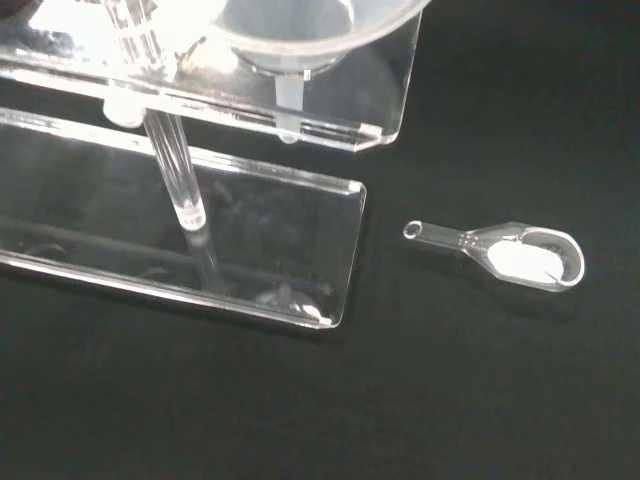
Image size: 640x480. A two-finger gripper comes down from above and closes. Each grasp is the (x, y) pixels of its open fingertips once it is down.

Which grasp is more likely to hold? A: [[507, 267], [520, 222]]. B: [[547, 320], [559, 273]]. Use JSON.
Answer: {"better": "A", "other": "finger_hits_object"}

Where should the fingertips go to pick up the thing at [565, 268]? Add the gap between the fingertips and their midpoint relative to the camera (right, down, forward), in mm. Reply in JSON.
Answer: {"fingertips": [[486, 271], [504, 216]], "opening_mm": 40, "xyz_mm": [105, 1, 372]}

